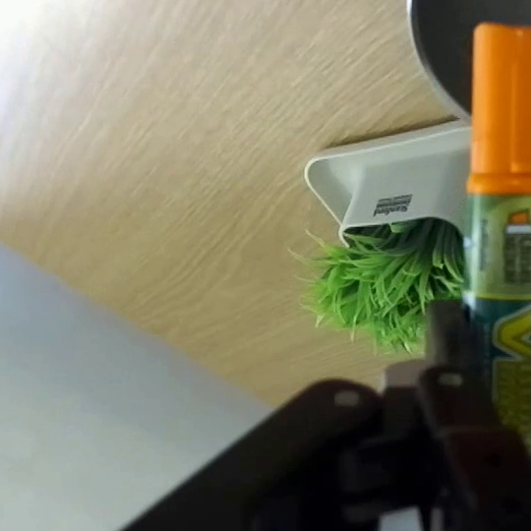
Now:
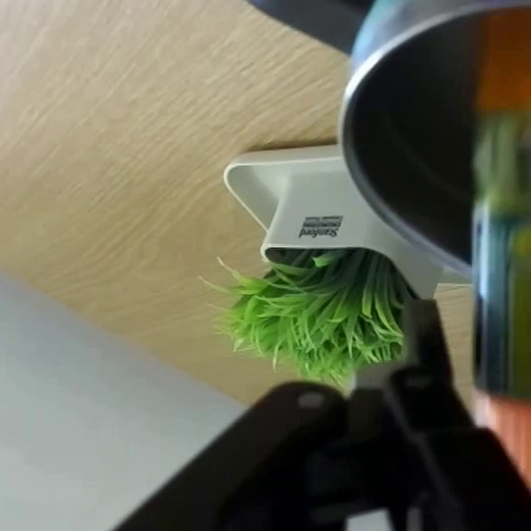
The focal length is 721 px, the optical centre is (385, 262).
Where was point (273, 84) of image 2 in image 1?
[350, 80]
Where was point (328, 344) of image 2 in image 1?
[402, 306]
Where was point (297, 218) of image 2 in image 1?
[371, 201]
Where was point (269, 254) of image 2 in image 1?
[348, 233]
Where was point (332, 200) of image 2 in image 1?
[402, 182]
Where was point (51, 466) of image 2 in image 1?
[131, 493]
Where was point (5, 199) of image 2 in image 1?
[105, 222]
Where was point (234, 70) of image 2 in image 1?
[316, 70]
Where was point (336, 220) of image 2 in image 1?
[406, 198]
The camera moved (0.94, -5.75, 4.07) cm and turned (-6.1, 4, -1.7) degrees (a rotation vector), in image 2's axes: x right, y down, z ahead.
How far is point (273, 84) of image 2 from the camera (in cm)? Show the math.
In image 1: (350, 80)
Lens distortion: small
With the camera's turn undone = (350, 80) rotated by (6.1, -4, 1.7) degrees = (304, -7)
Parallax in y = -7 − 84 = -91 px
Pixels from centre = -7 − 262 = -269 px
Depth = (focal length × move down − pixels from centre × move ahead) / parallax = (721 × (-5.75) − (-269) × 4.07) / (-91) = (-4145.75 − (-1094.83)) / (-91) = -3050.92 / (-91) = 33.5 cm
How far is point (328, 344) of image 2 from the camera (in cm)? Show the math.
In image 1: (402, 306)
Lens distortion: small
With the camera's turn undone = (402, 306) rotated by (6.1, -4, 1.7) degrees = (351, 229)
Parallax in y = 229 − 344 = -115 px
Pixels from centre = 229 − 262 = -33 px
Depth = (focal length × move down − pixels from centre × move ahead) / parallax = (721 × (-5.75) − (-33) × 4.07) / (-115) = (-4145.75 − (-134.31)) / (-115) = -4011.44 / (-115) = 34.9 cm
